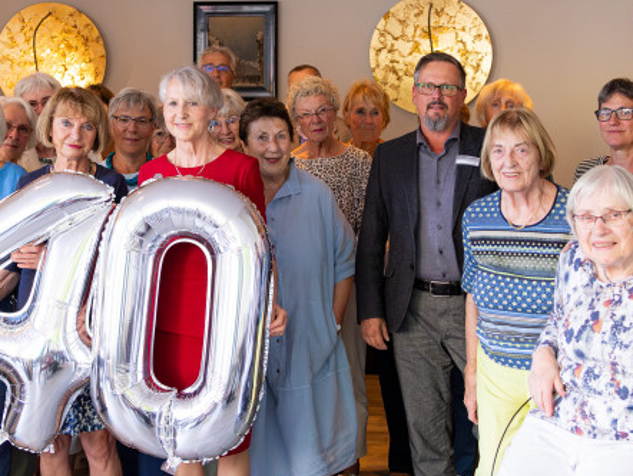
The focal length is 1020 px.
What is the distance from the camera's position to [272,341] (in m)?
3.40

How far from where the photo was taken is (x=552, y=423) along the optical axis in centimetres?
253

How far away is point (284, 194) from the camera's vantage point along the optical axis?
3.39 meters

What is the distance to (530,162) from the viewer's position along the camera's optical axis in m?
2.86

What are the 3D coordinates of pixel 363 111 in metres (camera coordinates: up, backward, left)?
(0.64, -5.25, -0.23)

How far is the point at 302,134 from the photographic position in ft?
13.3

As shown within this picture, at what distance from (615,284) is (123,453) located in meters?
2.05

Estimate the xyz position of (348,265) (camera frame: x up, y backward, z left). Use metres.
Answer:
(-0.10, -3.53, -0.11)

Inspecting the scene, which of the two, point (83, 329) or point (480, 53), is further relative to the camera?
point (480, 53)

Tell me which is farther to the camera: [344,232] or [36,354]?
[344,232]

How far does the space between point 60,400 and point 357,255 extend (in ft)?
3.90

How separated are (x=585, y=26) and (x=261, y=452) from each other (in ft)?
17.4

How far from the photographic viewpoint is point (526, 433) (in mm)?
2558

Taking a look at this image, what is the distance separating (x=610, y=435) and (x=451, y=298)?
0.93 meters

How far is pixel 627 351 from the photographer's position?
7.89 ft

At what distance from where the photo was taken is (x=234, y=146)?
12.3 ft

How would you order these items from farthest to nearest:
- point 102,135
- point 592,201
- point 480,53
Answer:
point 480,53 → point 102,135 → point 592,201

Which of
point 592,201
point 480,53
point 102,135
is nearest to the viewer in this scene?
point 592,201

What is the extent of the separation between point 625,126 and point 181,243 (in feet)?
5.32

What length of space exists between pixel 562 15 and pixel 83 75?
3695 mm

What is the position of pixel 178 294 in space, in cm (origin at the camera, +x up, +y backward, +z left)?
(-16, -283, 39)

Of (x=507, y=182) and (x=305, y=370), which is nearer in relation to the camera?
(x=507, y=182)

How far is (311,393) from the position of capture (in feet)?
11.2
